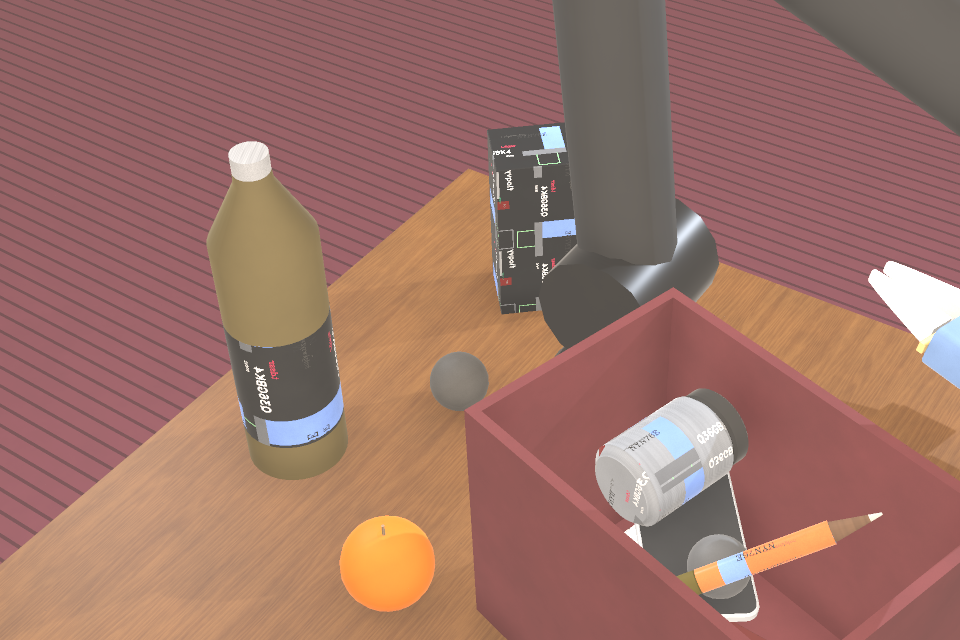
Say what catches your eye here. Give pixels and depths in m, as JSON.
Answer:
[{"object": "ball", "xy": [459, 381], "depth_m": 1.254}, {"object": "bottle", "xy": [277, 321], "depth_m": 1.115}]

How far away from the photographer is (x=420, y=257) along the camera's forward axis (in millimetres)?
1461

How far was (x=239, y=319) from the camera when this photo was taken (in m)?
1.120

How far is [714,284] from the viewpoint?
1411mm

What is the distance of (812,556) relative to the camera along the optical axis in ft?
3.489

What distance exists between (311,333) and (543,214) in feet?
0.924

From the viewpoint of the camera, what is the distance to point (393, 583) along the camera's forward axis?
1080mm

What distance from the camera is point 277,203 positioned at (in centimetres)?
107.7

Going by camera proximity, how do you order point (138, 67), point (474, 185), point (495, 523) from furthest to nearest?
point (138, 67) > point (474, 185) > point (495, 523)

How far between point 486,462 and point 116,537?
0.380 metres

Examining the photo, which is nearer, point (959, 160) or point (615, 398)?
point (615, 398)

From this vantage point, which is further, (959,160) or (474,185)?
(959,160)

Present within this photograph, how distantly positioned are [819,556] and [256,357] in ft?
1.518

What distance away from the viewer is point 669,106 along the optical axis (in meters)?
1.083

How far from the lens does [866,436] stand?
3.124 feet

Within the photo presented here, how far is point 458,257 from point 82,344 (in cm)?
140.0

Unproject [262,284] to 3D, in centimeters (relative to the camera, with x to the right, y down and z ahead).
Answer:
(-16.6, -2.7, 108.9)

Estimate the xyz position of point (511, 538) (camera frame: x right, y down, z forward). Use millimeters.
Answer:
(22, 155, 1009)
